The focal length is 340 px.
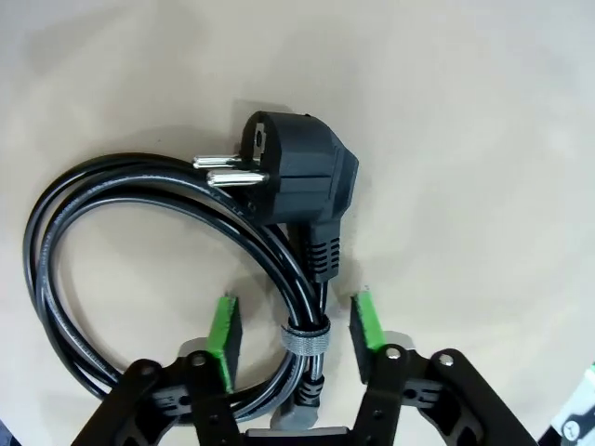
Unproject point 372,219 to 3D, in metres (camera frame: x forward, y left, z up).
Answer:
(0.142, -0.032, 0.004)

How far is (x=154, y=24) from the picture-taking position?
0.104 meters

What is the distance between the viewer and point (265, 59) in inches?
4.46

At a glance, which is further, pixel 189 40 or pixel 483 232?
pixel 483 232

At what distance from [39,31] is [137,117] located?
0.067 meters

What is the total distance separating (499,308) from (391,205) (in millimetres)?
103

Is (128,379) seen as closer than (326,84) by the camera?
Yes

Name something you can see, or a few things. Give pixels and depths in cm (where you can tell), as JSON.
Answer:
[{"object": "plug", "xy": [297, 172], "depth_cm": 9.6}, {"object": "cable coil", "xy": [93, 191]}]

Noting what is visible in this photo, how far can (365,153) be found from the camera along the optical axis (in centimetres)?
13.0

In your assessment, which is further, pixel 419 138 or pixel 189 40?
pixel 419 138

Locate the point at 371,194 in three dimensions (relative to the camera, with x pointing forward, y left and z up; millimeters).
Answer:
(137, -31, 14)

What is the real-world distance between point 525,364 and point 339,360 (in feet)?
0.513

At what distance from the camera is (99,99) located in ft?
0.368

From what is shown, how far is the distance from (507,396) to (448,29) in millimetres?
266

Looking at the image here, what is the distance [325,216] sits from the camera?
116mm

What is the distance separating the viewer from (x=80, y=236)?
5.26 inches

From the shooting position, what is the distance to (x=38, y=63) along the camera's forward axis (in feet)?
0.333

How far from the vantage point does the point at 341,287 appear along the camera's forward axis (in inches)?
6.05
